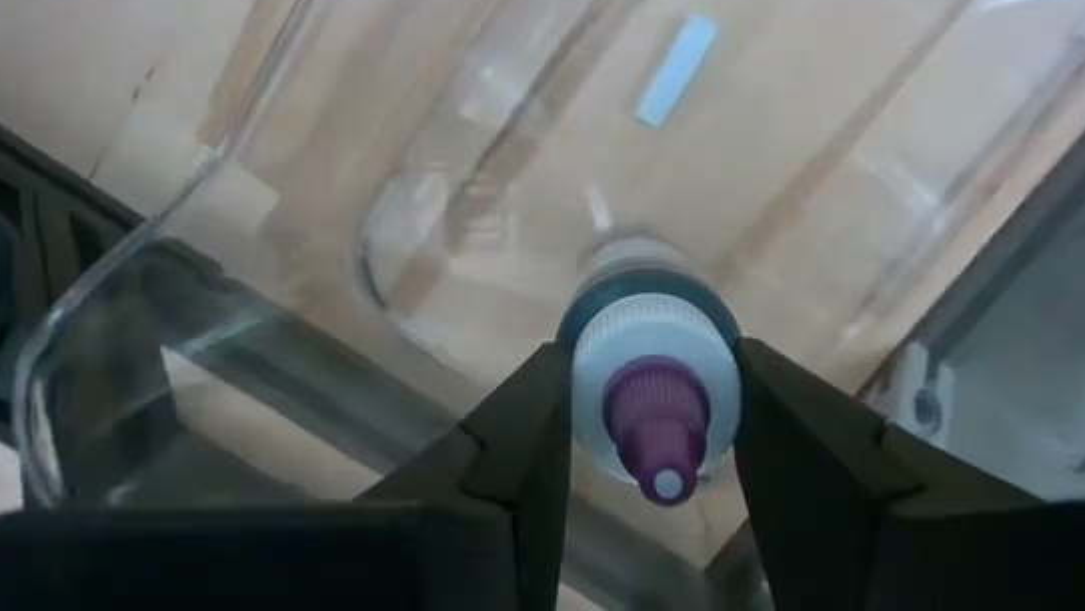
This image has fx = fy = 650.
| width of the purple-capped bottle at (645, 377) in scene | 14 millimeters |
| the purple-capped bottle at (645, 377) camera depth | 94 millimeters |
